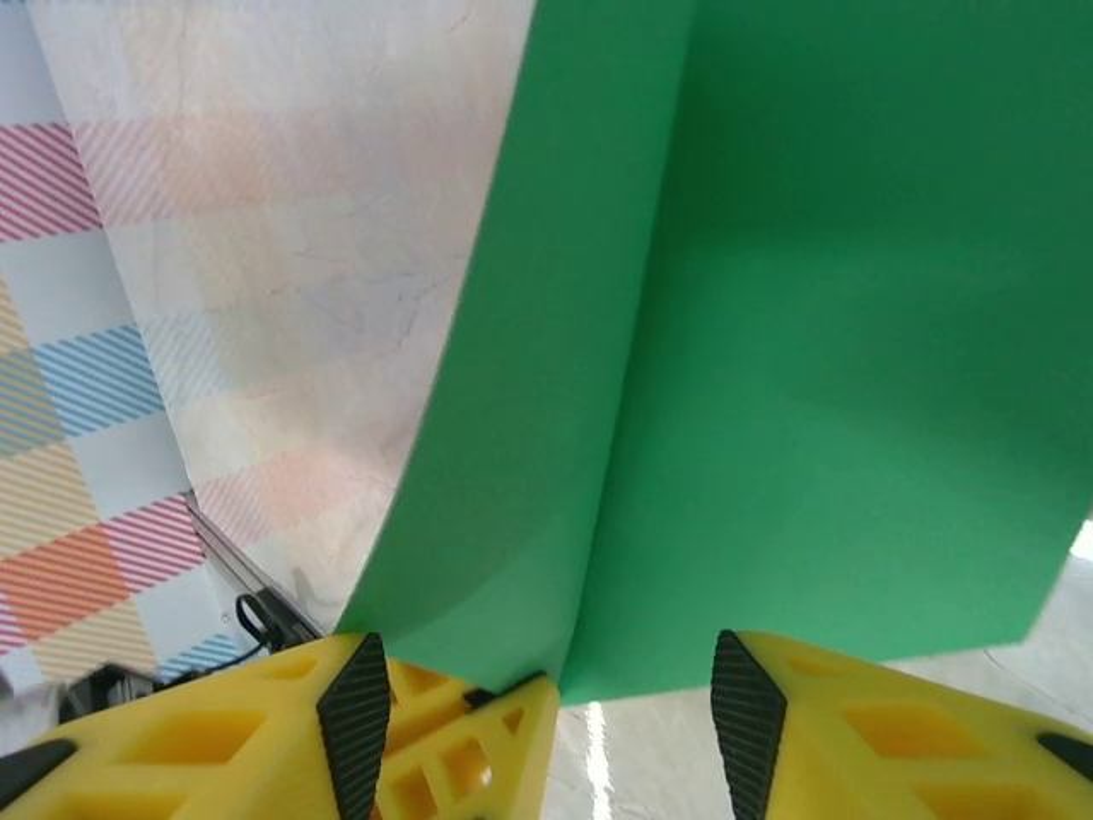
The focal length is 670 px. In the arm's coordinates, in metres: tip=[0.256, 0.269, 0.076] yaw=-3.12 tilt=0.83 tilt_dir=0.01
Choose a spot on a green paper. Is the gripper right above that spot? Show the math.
Green paper: pixel (847, 431)
Spot straight below the gripper: (795, 488)
Gap right in the picture ~ 0.007 m
Gap up in the picture ~ 0.015 m
Picture right, in the arm's axes = (cos(yaw), sin(yaw)) = (cos(-3.12), sin(-3.12)) = (-1.000, -0.022)
Picture up, in the arm's axes = (-sin(yaw), cos(yaw)) = (0.022, -1.000)
Move = gap right * picture right + gap up * picture up = 0.007 * (-1.000, -0.022) + 0.015 * (0.022, -1.000) = (-0.007, -0.015) m
Goal = tip + move = (0.256, 0.269) + (-0.007, -0.015) = (0.249, 0.254) m
Length of the move = sqrt((-0.007)**2 + (-0.015)**2) = 0.017 m
Lined up (within 0.02 m)? 0.017 < 0.02, so yes
